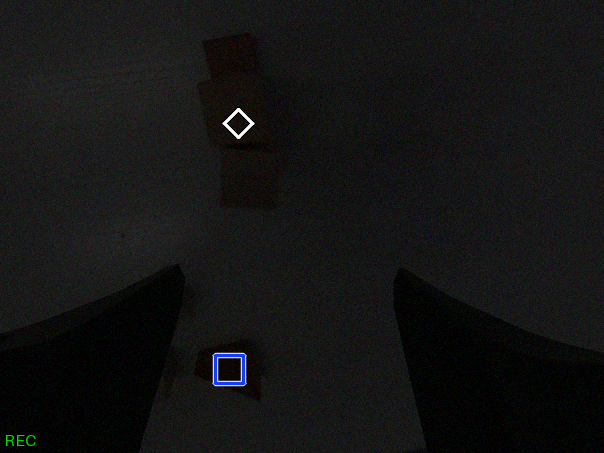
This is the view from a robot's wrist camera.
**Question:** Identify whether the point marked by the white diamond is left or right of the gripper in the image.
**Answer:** left

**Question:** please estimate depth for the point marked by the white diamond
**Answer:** 7.0 in

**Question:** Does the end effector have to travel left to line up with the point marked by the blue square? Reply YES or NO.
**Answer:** YES

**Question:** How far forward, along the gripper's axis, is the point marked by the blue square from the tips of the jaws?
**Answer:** 0.6 in

